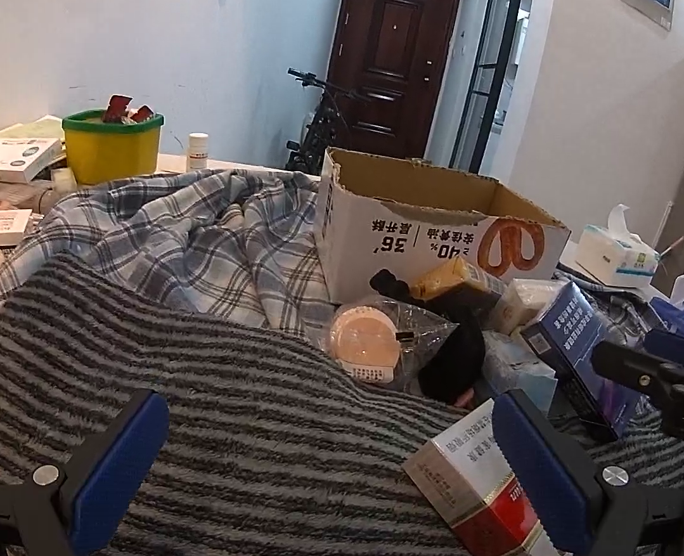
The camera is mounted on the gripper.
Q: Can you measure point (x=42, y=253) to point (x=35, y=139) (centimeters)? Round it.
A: 30
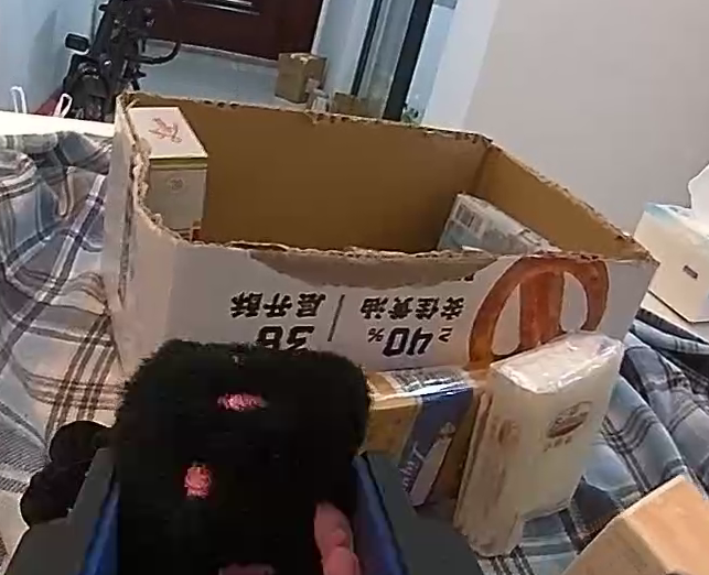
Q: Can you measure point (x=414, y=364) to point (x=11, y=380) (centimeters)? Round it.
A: 15
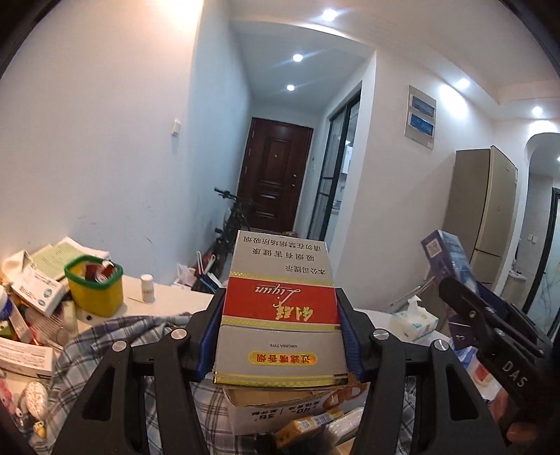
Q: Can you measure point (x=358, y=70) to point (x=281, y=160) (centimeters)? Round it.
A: 252
